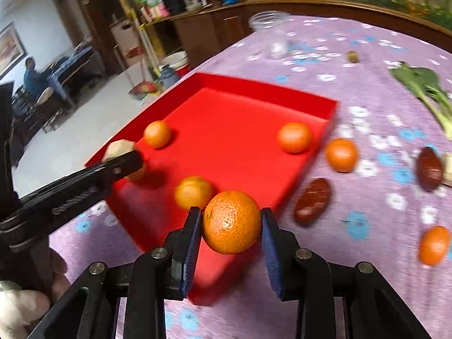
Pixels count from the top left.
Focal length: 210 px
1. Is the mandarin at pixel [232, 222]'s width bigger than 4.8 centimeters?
no
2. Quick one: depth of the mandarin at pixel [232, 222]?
about 10.0 centimeters
